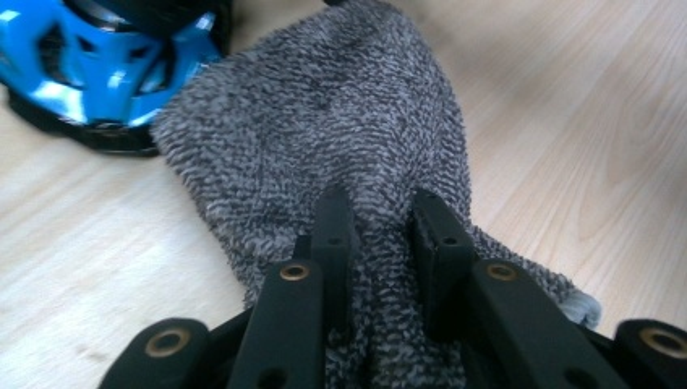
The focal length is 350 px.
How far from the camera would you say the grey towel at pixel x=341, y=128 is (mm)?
92 mm
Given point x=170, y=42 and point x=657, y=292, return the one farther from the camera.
point x=657, y=292
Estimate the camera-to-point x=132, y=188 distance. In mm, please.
119 mm
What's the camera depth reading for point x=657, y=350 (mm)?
52 mm
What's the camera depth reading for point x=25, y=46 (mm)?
104 mm
